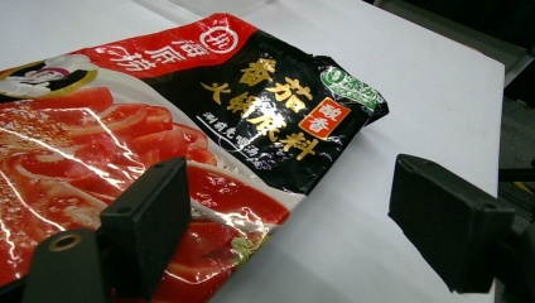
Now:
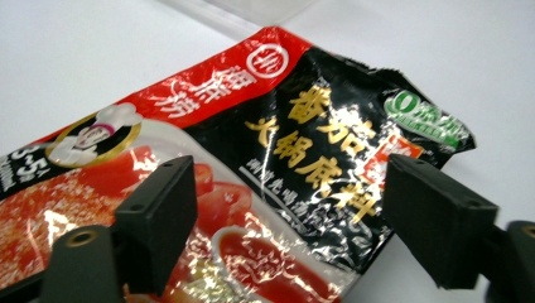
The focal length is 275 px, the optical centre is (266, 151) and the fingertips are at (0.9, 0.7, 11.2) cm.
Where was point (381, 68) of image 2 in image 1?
[316, 55]
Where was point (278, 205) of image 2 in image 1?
[232, 147]
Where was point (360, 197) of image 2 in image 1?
[302, 142]
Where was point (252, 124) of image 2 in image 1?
[207, 85]
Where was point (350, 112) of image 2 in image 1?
[292, 80]
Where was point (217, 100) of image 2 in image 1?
[173, 63]
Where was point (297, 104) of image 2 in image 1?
[246, 72]
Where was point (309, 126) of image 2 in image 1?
[258, 88]
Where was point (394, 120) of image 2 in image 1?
[328, 88]
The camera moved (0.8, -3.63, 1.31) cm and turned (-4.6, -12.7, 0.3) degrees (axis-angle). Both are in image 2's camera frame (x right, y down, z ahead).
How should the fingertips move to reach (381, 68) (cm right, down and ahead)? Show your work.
Same point in image 1: (316, 55)
Lens distortion: small
Without the rotation = (316, 55) rotated by (4.6, 12.7, -0.3) degrees = (385, 21)
Parallax in y = 21 - 68 = -47 px
Pixels from centre = 21 - 151 = -130 px
Depth = (focal length × move down - pixels from centre × move ahead) / parallax = (275 × (-3.63) - (-130) × 1.31) / (-47) = (-998.25 - (-170.3)) / (-47) = -827.95 / (-47) = 17.6 cm
Right of the camera = (x - centre x) × depth / focal length = (381 - 266) × 17.6 / 275 = 7.4 cm
Down from the camera = (y - centre y) × depth / focal length = (68 - 151) × 17.6 / 275 = -5.3 cm
Offset = (right, down, depth) - fingertips = (7.4, -5.3, 17.6) - (0.9, 0.7, 11.2) = (6.5, -6.0, 6.4) cm
Would the fingertips close on that exact spot? no
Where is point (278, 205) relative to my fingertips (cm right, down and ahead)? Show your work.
Same point in image 1: (232, 147)
Lens distortion: small
Without the rotation = (232, 147) rotated by (4.6, 12.7, -0.3) degrees = (293, 125)
Parallax in y = 125 - 205 = -80 px
Pixels from centre = 125 - 151 = -26 px
Depth = (focal length × move down - pixels from centre × move ahead) / parallax = (275 × (-3.63) - (-26) × 1.31) / (-80) = (-998.25 - (-34.06)) / (-80) = -964.19 / (-80) = 12.1 cm
Right of the camera = (x - centre x) × depth / focal length = (278 - 266) × 12.1 / 275 = 0.5 cm
Down from the camera = (y - centre y) × depth / focal length = (205 - 151) × 12.1 / 275 = 2.4 cm
Offset = (right, down, depth) - fingertips = (0.5, 2.4, 12.1) - (0.9, 0.7, 11.2) = (-0.4, 1.7, 0.9) cm
Would the fingertips close on that exact spot? no
